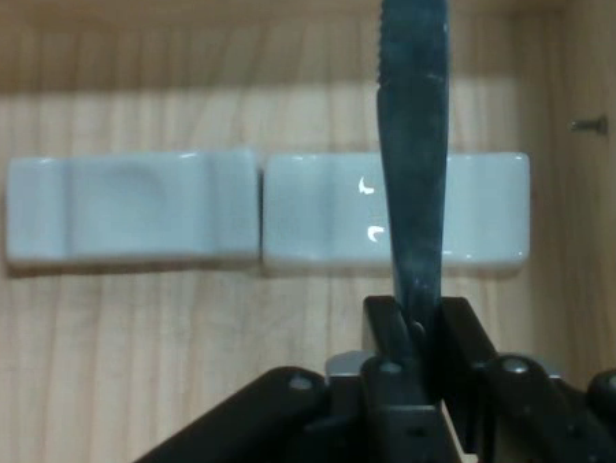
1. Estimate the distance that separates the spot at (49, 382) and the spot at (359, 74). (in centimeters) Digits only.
19.0
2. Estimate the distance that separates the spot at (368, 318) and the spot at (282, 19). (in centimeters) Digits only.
24.0
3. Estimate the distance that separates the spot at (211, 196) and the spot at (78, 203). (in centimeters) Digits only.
5.6
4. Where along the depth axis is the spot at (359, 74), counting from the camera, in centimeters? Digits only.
37.4
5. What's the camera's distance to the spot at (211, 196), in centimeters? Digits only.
34.3
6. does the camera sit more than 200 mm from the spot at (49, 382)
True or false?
true
